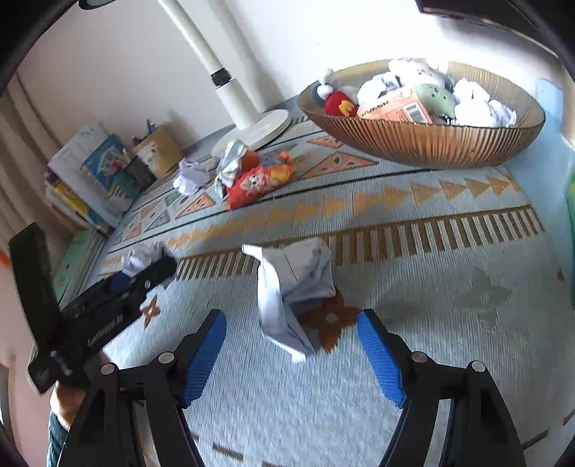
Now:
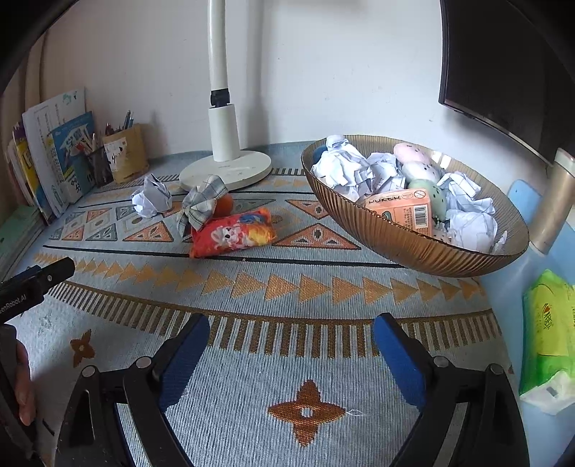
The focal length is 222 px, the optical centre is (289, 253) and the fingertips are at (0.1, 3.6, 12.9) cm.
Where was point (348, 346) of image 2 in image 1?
[370, 250]
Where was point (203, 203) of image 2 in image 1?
[230, 165]
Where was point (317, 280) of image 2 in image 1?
[338, 198]
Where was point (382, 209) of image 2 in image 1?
[376, 118]
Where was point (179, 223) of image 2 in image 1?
[216, 188]
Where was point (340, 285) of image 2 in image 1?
[359, 197]
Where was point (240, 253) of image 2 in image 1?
[270, 194]
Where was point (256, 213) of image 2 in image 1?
[277, 158]
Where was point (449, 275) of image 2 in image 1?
[467, 165]
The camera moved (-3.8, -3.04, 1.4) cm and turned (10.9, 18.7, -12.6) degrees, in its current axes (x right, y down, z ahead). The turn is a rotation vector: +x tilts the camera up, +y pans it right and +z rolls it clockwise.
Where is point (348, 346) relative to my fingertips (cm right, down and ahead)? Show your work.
Same point in image 1: (370, 250)
Lens distortion: small
Without the rotation = (370, 250) rotated by (-10.9, -18.7, 12.6) degrees = (290, 301)
Disparity in x = 290 - 348 = -58 px
Pixels from centre = 290 - 289 = 1 px
Depth = (focal length * move right - pixels from centre * move ahead) / disparity = (222 * (-3.8) - 1 * 1.4) / (-58) = (-843.6 - 1.4) / (-58) = -845 / (-58) = 14.6 cm
Right of the camera: about 4.2 cm
Down from the camera: about 6.7 cm
Offset = (right, down, depth) - fingertips = (4.2, 6.7, 14.6) - (0.1, 3.6, 12.9) = (4.1, 3.1, 1.7) cm
If I closed now, would that point be between the fingertips? no
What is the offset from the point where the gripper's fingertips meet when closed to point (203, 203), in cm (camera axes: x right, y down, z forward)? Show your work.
Same point in image 1: (230, 165)
Lens distortion: too large to triangulate
Estimated depth: about 21.3 cm
Right of the camera: about -8.9 cm
Down from the camera: about -5.2 cm
Offset = (right, down, depth) - fingertips = (-8.9, -5.2, 21.3) - (0.1, 3.6, 12.9) = (-9.0, -8.8, 8.4) cm
If I closed now, would that point be between the fingertips? no
